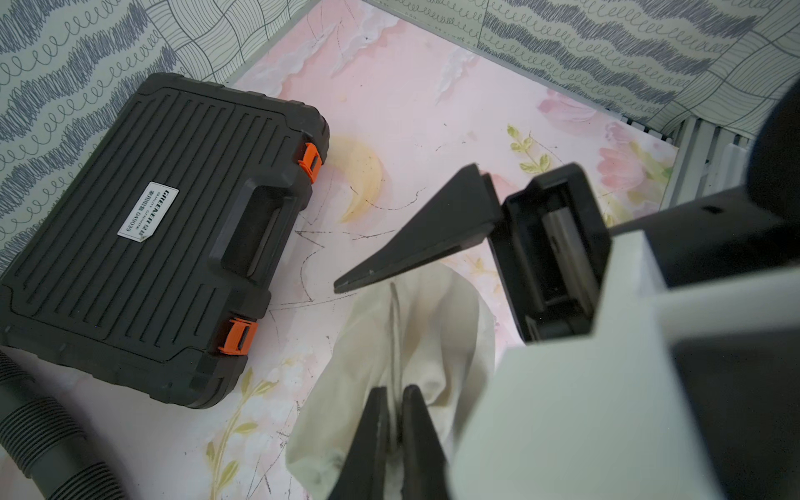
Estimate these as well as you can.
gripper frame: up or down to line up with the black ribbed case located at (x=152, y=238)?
down
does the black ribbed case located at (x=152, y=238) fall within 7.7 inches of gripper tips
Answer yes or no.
no
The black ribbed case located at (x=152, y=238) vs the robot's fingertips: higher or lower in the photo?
higher
